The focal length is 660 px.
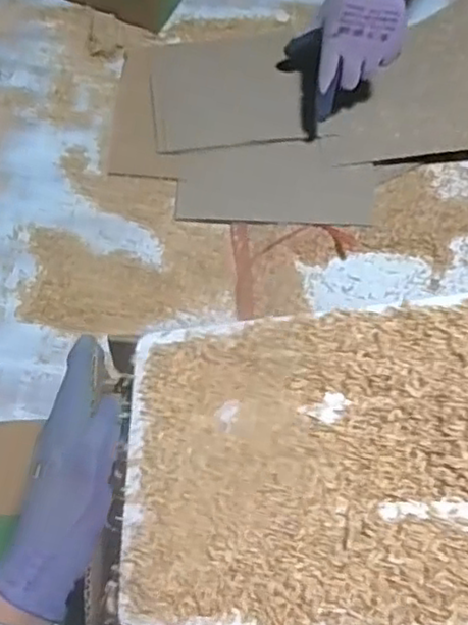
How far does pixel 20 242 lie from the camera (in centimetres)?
79.9

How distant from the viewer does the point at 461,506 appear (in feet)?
1.080

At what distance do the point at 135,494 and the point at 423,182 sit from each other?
25.96 inches

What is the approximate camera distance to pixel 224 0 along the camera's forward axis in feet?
3.401

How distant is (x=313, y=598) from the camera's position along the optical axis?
31.8 cm

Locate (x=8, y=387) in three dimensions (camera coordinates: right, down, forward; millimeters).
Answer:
(-257, 88, 719)

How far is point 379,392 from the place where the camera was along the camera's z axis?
36.8 cm

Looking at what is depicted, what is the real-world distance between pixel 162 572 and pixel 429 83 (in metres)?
0.808

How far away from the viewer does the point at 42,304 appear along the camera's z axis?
2.501 feet

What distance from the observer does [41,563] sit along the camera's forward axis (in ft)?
1.146

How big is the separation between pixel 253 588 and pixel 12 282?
0.552 meters

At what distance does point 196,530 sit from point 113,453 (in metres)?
0.073

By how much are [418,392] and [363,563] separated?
9.5cm

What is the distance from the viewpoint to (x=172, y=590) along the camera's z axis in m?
0.331

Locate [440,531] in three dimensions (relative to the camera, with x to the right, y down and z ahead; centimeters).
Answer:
(9.9, 10.9, 32.5)

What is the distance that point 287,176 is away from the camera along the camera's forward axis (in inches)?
34.23

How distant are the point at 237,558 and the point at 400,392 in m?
0.124

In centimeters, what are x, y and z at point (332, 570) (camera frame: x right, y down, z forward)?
(4.8, 13.0, 32.2)
